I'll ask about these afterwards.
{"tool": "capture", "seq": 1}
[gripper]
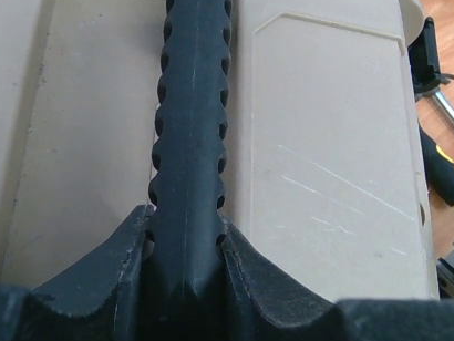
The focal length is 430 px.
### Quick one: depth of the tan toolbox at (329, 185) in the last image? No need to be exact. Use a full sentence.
The camera's distance to the tan toolbox at (329, 185) in the last image comes out to 17 centimeters.

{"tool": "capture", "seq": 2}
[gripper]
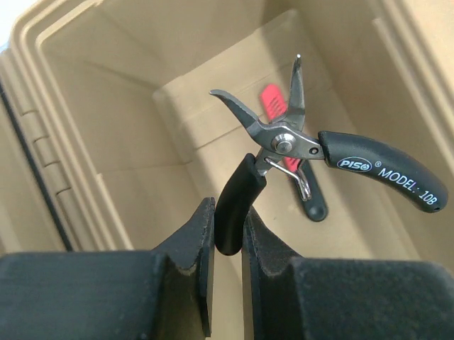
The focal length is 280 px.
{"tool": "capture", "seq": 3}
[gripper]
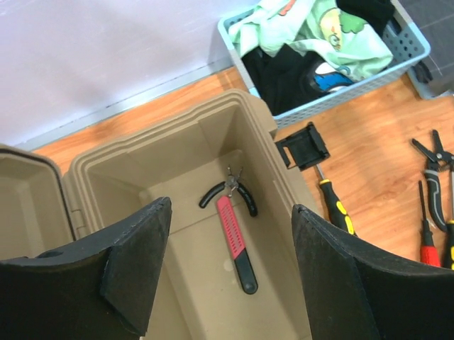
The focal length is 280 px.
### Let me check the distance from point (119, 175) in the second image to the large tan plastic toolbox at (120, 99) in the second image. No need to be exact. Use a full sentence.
From point (119, 175) in the second image to the large tan plastic toolbox at (120, 99) in the second image it is 10 centimeters.

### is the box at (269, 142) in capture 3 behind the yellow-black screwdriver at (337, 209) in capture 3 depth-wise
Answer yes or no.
no

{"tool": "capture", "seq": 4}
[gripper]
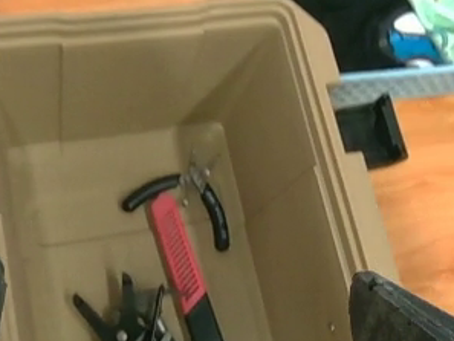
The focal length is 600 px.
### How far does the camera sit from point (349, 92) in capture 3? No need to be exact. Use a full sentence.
From where the picture was taken, point (349, 92) in capture 3 is about 45 centimeters away.

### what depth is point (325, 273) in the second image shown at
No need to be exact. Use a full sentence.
From where the picture was taken, point (325, 273) in the second image shown is about 3 centimeters away.

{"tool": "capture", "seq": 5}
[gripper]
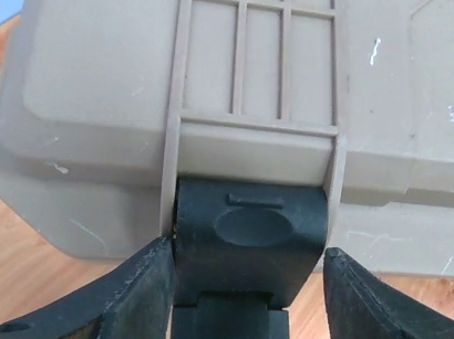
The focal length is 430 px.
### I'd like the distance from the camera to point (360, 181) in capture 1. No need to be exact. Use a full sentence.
Relative to the camera, point (360, 181) in capture 1 sits at a depth of 17 centimeters.

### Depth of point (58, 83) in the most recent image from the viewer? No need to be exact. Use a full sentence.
Looking through the camera, point (58, 83) in the most recent image is about 15 centimeters away.

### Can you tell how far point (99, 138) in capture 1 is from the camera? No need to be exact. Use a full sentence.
The camera is separated from point (99, 138) in capture 1 by 17 centimeters.

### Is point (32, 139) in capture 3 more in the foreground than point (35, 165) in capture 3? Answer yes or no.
no

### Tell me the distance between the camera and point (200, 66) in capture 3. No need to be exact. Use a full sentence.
Seen from the camera, point (200, 66) in capture 3 lies at a depth of 56 centimeters.

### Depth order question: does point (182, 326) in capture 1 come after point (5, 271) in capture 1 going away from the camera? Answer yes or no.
no

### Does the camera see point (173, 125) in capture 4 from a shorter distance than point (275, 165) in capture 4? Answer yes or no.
no

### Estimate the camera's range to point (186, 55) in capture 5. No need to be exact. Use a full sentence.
The estimated depth of point (186, 55) in capture 5 from the camera is 15 centimeters.

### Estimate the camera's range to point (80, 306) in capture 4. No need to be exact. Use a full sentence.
Seen from the camera, point (80, 306) in capture 4 lies at a depth of 45 centimeters.

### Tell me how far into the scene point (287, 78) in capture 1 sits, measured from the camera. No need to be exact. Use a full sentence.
The z-distance from the camera to point (287, 78) in capture 1 is 18 centimeters.

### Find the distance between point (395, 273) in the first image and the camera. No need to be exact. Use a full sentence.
From where the picture was taken, point (395, 273) in the first image is about 17 centimeters away.

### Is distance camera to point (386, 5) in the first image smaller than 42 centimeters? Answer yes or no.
yes

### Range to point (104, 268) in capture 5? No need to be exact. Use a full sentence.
The depth at point (104, 268) in capture 5 is 33 centimeters.

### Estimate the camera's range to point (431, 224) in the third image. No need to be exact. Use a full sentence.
Point (431, 224) in the third image is at a depth of 45 centimeters.

